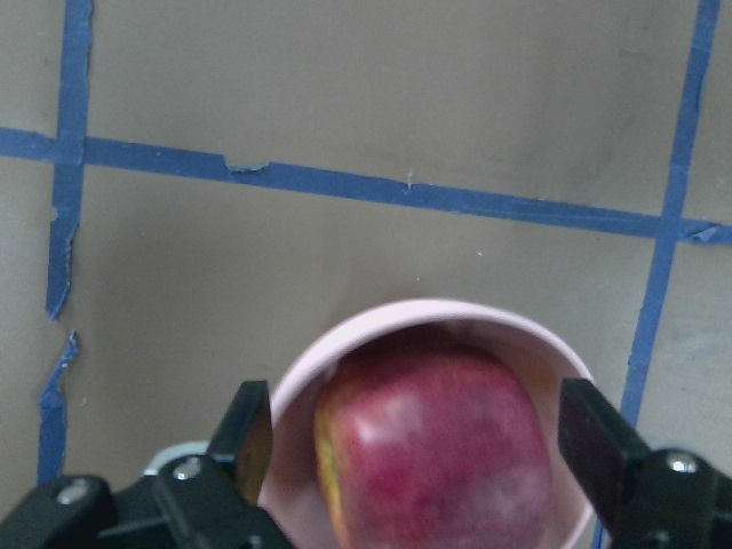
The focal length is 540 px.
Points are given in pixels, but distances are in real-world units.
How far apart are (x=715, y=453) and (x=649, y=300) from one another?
0.286ft

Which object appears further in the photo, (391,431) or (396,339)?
(396,339)

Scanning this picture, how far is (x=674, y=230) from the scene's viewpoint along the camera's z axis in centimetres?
23.3

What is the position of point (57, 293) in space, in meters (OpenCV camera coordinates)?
(-0.118, 0.008, 0.198)

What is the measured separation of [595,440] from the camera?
0.415ft

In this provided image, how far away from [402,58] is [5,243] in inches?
6.34

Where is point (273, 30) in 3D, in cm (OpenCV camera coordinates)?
(-3.7, -8.9, 19.6)

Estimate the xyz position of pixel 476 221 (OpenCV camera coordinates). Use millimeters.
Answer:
(41, -21, 219)

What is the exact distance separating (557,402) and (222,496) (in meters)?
0.13

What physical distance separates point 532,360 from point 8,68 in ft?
0.70

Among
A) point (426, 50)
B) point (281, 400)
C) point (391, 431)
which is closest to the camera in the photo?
point (391, 431)

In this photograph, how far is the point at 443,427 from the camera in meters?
0.16

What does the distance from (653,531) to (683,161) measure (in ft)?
0.64

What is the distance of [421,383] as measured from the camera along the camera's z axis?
0.552ft

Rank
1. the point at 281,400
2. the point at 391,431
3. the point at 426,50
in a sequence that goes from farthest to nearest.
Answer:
the point at 426,50, the point at 281,400, the point at 391,431

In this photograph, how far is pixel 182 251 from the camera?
20.3cm

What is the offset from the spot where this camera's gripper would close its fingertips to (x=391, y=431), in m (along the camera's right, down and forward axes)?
(-0.007, 0.009, 0.001)

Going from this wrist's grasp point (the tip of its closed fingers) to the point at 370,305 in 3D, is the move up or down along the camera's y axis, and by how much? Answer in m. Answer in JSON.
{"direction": "up", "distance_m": 0.025}

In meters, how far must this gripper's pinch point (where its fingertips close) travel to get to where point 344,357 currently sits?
0.04

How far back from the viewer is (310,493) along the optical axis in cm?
18.9

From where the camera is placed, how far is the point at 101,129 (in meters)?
0.19

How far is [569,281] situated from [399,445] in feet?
0.37

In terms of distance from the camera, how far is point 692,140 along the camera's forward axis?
0.23 m

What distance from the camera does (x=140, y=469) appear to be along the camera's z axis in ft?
0.70

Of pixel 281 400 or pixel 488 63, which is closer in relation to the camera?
pixel 281 400

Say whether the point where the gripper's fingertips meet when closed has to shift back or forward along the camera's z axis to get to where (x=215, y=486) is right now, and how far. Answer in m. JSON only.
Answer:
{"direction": "back", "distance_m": 0.060}

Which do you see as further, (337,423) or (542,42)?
(542,42)
